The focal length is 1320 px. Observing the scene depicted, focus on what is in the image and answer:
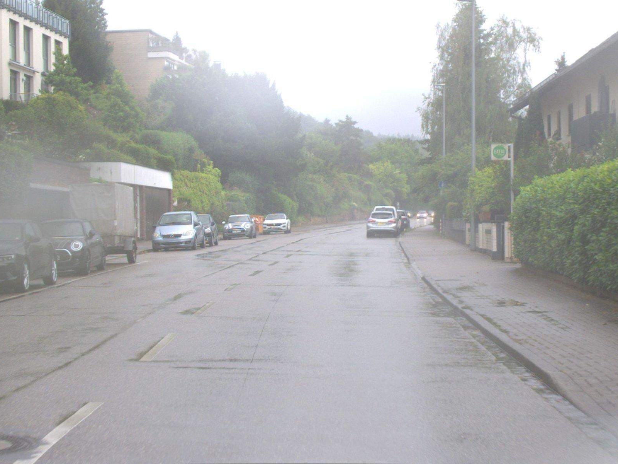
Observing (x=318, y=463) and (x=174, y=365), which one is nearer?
(x=318, y=463)

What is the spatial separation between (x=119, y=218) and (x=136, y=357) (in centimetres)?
2561

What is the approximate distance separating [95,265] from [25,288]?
20.0ft

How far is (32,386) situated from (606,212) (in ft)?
39.7

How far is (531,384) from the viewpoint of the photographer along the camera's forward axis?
456 inches

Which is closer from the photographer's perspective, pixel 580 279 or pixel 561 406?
pixel 561 406

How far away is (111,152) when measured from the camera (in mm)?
65516

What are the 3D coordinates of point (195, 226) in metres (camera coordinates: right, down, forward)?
(-4.53, -0.23, 52.91)

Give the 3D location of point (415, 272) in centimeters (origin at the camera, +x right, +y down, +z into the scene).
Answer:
(239, 89, 2991)

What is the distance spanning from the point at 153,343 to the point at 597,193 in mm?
10227

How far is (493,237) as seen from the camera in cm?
4498

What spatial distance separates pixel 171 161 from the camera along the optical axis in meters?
73.1

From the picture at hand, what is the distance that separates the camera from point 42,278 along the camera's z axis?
86.0ft

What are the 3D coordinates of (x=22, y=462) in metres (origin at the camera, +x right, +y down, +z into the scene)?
(-1.75, 1.40, 8.06)

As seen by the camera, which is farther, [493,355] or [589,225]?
[589,225]

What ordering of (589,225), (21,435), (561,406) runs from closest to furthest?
(21,435)
(561,406)
(589,225)

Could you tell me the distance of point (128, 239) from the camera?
38.6m

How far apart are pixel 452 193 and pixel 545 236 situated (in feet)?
152

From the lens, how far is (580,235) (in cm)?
2374

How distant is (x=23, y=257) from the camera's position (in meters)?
25.7

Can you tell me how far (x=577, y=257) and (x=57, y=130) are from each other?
38950 millimetres

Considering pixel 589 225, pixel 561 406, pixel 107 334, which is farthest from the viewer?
pixel 589 225

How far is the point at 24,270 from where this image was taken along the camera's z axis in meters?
25.5
